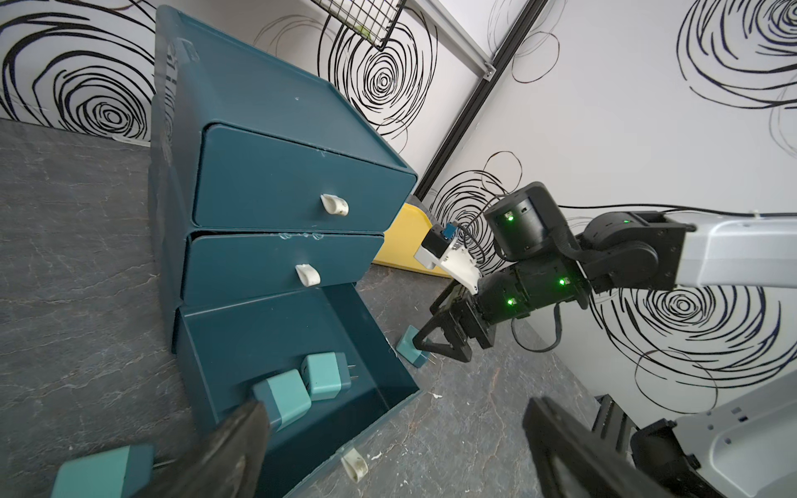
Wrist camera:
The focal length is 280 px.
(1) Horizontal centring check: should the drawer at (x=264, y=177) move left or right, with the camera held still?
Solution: right
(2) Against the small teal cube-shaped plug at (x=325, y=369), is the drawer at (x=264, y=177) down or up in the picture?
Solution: up
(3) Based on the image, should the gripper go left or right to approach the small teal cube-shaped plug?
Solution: left
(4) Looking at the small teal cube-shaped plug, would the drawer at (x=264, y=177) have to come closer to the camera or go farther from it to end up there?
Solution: farther
